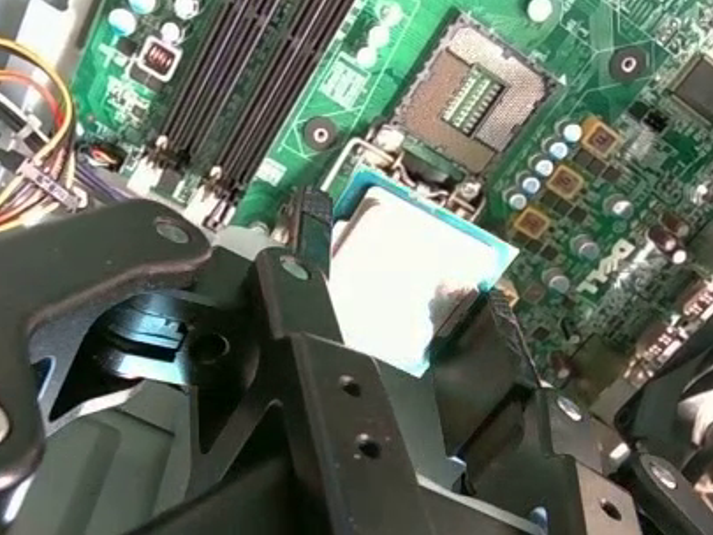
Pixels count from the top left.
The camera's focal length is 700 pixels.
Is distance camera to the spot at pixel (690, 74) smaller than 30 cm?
yes
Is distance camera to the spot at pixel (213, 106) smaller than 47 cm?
yes
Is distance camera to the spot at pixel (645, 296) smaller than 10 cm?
no
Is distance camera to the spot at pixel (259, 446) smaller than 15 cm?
yes
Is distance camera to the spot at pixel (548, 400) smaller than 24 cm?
yes
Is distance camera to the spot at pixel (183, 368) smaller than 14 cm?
yes
